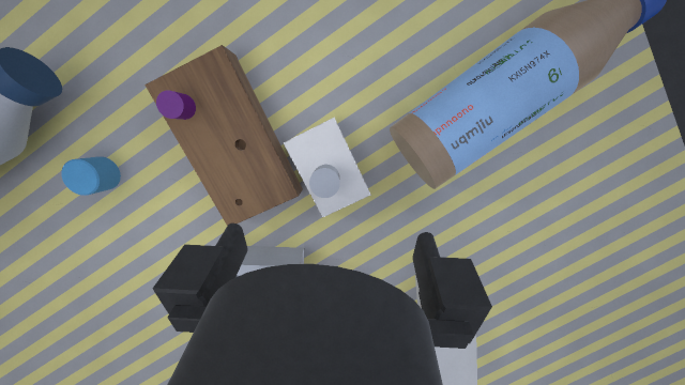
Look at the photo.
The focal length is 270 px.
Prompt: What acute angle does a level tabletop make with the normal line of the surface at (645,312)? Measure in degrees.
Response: 90 deg

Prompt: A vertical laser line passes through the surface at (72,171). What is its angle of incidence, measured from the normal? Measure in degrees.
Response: 0 deg

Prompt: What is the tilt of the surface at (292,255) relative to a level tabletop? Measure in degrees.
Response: 90 deg

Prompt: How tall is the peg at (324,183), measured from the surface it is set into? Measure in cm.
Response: 2 centimetres

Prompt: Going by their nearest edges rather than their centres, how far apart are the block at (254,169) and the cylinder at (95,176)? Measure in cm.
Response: 6 centimetres

